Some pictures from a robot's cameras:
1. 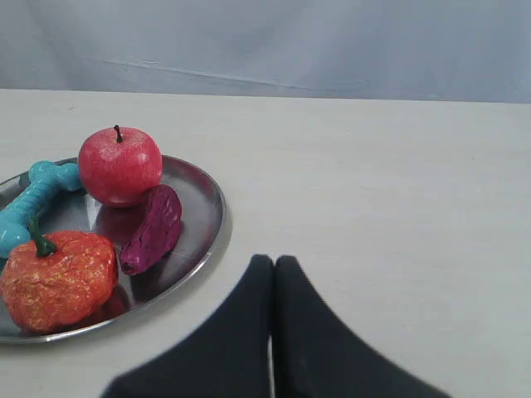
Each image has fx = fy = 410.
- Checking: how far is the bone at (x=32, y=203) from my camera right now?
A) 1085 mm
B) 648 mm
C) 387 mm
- C
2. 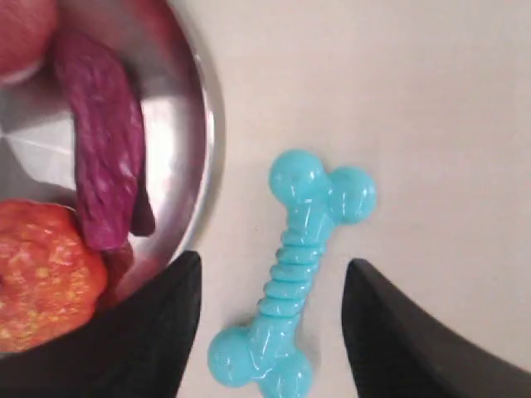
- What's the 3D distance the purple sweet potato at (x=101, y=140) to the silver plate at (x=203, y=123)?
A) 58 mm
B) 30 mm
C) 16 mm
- A
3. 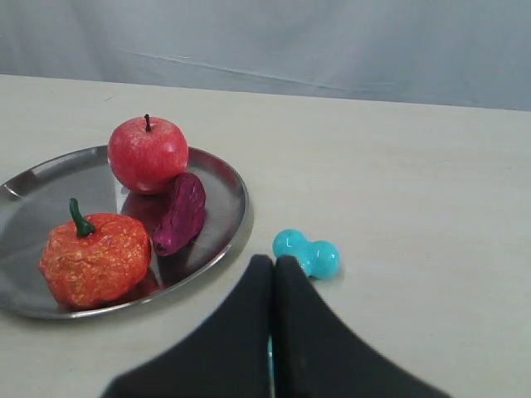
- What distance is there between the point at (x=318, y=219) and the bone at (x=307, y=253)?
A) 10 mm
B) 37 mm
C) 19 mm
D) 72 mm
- D
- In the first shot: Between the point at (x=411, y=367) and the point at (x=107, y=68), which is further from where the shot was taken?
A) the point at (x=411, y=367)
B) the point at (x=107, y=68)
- B
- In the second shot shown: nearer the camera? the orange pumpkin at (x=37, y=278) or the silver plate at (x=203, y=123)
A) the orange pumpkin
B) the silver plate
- A
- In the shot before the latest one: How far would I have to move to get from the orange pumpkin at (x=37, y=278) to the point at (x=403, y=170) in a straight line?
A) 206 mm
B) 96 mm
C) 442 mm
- A
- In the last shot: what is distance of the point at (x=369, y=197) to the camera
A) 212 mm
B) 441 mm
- B
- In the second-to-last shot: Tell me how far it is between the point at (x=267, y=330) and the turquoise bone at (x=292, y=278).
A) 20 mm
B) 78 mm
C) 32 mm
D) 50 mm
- C
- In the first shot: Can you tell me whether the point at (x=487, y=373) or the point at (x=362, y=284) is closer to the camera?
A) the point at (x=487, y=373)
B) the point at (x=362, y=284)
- A
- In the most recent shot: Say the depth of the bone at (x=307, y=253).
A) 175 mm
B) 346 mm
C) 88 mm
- B
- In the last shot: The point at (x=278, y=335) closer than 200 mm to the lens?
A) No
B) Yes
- B
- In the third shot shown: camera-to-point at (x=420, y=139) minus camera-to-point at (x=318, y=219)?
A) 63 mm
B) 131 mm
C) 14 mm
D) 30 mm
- B
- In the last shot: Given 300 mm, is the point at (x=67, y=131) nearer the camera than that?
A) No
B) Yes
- A
